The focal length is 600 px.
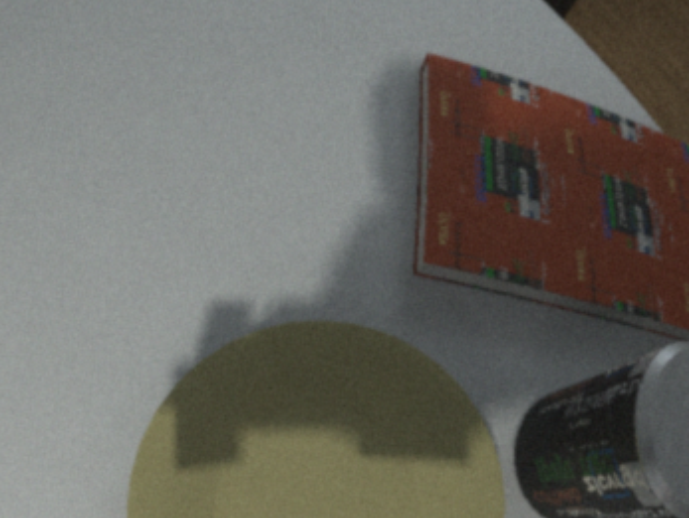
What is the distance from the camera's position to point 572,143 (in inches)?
14.73

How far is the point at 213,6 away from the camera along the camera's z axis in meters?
0.382

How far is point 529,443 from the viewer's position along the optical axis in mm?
283

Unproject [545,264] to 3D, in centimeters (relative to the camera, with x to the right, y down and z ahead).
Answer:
(11.4, 0.1, 33.0)

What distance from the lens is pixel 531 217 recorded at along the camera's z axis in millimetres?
341

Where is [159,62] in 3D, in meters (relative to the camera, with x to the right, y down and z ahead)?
(-0.111, -0.127, 0.354)

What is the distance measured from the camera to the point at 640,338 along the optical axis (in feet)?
1.146

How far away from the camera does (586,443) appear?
0.770ft

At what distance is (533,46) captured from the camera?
1.421ft

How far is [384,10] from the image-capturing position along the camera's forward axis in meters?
0.412

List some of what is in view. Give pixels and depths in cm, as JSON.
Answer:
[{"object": "plate", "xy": [300, 485], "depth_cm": 26.6}, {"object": "can", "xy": [640, 443], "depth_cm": 20.2}, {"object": "book", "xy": [562, 205], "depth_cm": 35.1}]
